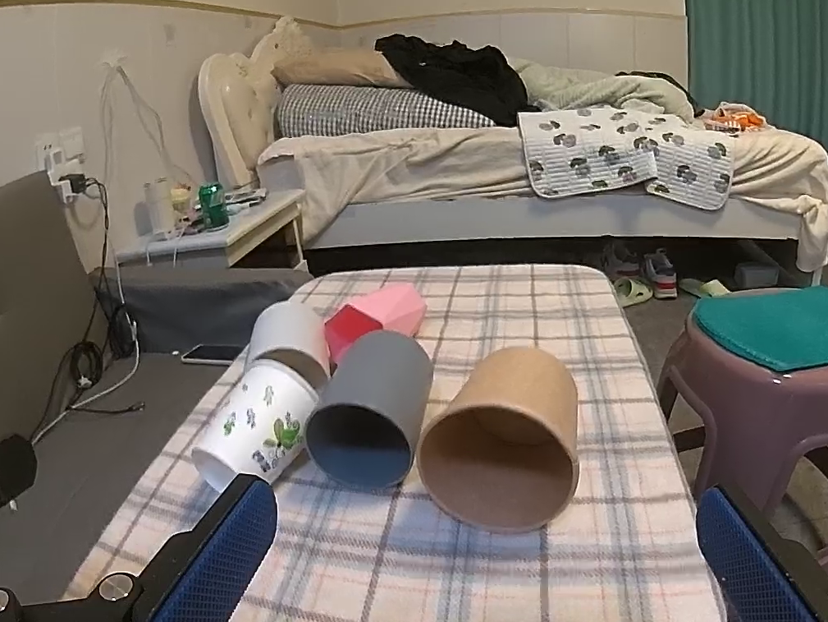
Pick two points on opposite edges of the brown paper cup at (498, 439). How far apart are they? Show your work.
True span ≈ 8.2 cm
Endpoints: (421, 440), (577, 438)
Span in the image = √((577 - 421)² + (440 - 438)²) = 156 px
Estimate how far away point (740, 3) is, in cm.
232.7
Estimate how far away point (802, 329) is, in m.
0.55
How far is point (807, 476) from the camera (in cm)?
90.9
